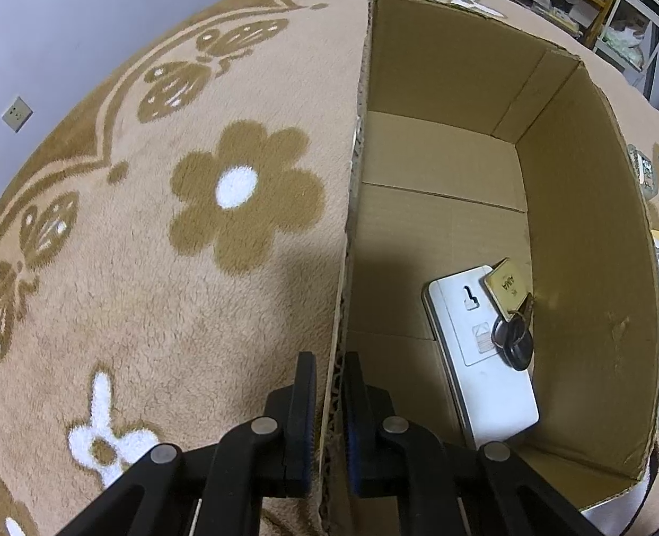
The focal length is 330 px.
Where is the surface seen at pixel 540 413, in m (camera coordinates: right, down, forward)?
(0.138, 0.093, 0.165)

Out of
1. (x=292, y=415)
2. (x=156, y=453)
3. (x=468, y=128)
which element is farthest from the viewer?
(x=468, y=128)

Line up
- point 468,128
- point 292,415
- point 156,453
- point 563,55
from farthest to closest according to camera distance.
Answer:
point 468,128 > point 563,55 > point 292,415 > point 156,453

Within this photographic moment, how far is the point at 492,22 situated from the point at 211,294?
243 mm

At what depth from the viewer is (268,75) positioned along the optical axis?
0.855ft

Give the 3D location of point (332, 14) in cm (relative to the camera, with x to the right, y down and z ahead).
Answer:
(0.4, -29.4, 29.7)

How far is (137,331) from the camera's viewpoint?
18.9 centimetres

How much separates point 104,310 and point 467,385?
0.799ft

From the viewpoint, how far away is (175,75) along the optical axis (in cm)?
27.9

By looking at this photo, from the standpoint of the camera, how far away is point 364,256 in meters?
0.202

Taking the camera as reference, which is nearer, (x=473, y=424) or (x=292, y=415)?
(x=292, y=415)

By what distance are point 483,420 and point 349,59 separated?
309 millimetres

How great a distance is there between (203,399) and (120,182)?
7.47 inches

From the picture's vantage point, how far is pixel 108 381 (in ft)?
0.583

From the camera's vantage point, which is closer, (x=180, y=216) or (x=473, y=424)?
(x=473, y=424)

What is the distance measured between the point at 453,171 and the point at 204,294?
193mm

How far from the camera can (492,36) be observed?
0.473 ft

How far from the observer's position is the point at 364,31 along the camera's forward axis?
0.279 meters

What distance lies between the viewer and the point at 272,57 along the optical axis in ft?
0.890

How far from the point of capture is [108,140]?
254 mm

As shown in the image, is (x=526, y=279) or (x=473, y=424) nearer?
(x=473, y=424)

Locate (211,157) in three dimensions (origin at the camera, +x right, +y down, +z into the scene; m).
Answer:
(-0.090, -0.085, 0.230)

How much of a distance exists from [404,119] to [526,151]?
10.3cm
